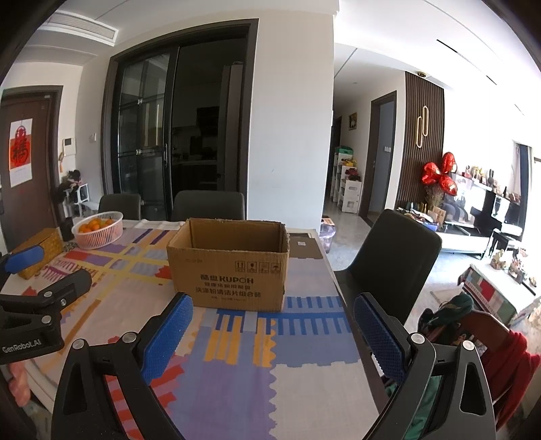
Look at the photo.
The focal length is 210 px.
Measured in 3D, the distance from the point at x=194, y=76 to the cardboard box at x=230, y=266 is 205 cm.
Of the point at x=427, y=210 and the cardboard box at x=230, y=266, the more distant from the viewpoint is the point at x=427, y=210.
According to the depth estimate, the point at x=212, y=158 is 286 cm from the camera.
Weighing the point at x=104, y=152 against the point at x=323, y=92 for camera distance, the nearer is the point at x=323, y=92.
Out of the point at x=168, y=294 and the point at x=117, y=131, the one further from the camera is the point at x=117, y=131.
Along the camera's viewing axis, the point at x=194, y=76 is 149 cm out.
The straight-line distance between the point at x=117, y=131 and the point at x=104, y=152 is 25 cm.
